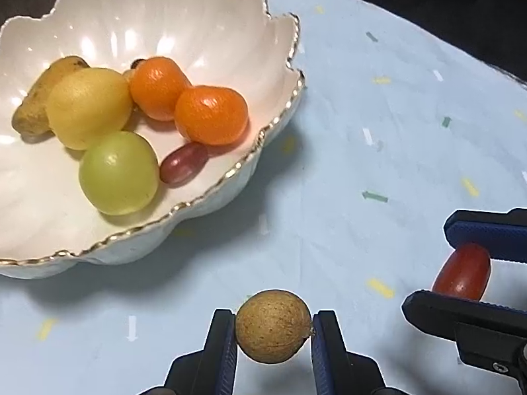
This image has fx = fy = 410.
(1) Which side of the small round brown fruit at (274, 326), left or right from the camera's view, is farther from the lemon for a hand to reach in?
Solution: right
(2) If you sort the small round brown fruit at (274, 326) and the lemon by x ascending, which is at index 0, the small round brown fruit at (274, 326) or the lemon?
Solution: the lemon
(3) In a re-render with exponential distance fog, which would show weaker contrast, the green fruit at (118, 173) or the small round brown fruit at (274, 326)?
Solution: the green fruit
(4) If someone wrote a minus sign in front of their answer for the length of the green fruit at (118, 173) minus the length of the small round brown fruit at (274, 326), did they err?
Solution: yes
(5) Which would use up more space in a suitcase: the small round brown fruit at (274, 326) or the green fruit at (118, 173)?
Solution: the green fruit
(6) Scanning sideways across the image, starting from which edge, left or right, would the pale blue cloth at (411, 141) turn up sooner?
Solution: right
